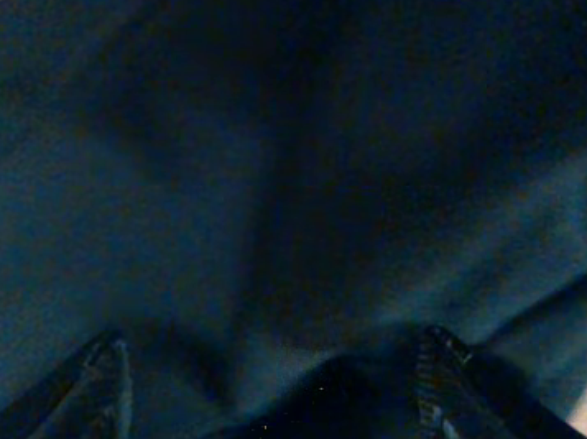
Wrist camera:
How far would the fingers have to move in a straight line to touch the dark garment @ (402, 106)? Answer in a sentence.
The straight-line distance between the gripper tips and the dark garment @ (402, 106) is 83 mm.

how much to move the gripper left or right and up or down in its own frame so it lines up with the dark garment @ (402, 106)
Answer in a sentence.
The alignment correction needed for the dark garment @ (402, 106) in the tool frame is 36 mm to the right and 21 mm up.

